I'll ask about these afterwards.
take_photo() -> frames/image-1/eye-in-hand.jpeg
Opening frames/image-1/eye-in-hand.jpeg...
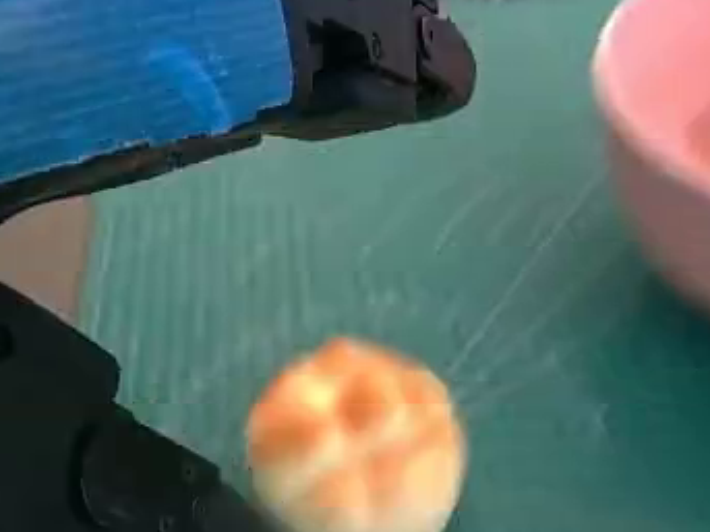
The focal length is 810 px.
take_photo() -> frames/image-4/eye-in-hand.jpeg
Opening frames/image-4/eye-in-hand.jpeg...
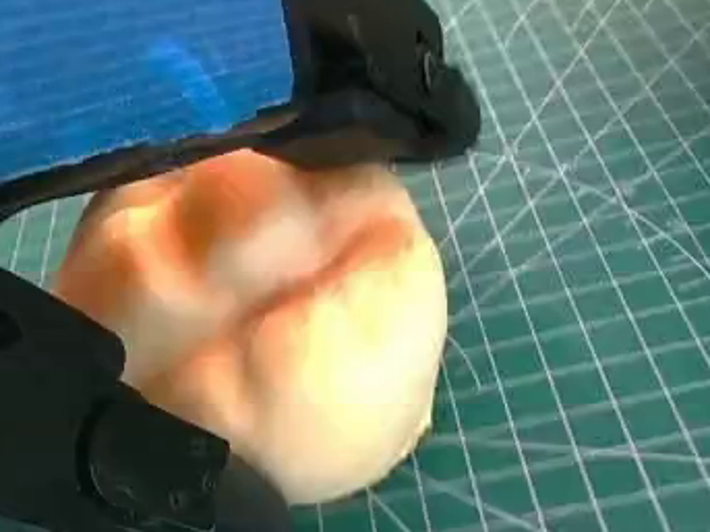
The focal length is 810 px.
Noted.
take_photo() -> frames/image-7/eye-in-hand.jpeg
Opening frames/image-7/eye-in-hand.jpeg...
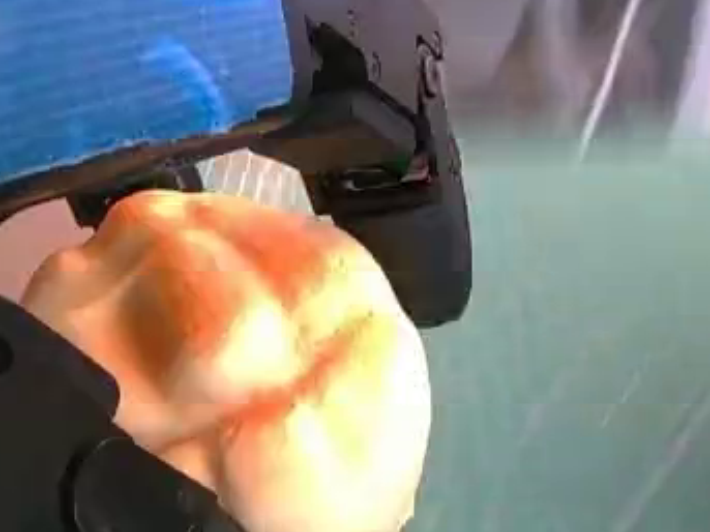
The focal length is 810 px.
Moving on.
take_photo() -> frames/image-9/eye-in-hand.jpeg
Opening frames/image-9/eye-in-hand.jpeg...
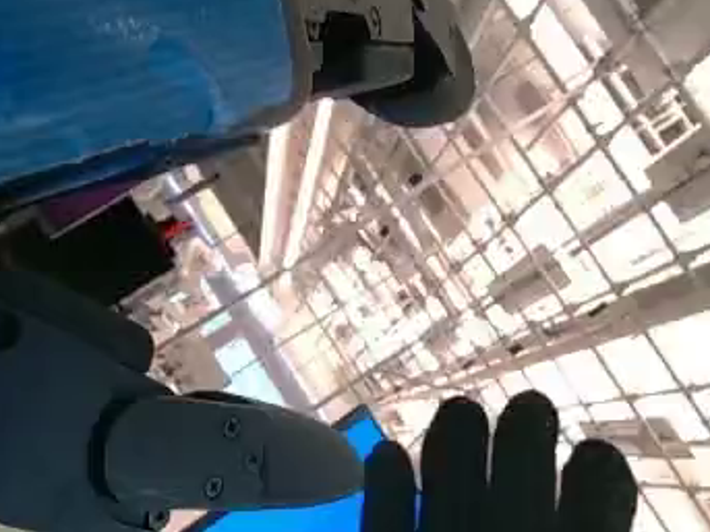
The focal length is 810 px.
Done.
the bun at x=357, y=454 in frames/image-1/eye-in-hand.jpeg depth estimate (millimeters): 241
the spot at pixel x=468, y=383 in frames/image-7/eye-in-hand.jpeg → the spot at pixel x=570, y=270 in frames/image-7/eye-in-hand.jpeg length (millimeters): 81
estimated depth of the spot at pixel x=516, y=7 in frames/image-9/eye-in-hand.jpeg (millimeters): 3681
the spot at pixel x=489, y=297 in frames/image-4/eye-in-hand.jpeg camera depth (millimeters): 176
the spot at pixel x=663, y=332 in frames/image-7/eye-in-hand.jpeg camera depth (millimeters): 294
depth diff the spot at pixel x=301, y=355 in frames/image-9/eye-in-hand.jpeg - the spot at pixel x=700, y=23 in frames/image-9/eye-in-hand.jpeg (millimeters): 2461
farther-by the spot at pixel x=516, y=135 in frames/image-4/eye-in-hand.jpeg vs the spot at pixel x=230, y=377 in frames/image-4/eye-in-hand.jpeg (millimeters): 88
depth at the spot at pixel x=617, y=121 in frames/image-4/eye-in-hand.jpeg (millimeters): 209
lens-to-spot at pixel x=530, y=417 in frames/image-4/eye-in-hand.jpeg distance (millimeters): 152
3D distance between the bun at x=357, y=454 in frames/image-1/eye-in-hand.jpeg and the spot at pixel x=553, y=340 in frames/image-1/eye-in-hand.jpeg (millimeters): 133
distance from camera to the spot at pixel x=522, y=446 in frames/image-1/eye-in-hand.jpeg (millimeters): 307
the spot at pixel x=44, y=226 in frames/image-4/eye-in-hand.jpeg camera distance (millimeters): 222
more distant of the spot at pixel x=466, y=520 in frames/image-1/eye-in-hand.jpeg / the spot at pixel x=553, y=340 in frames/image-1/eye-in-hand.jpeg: spot at pixel x=553, y=340 in frames/image-1/eye-in-hand.jpeg
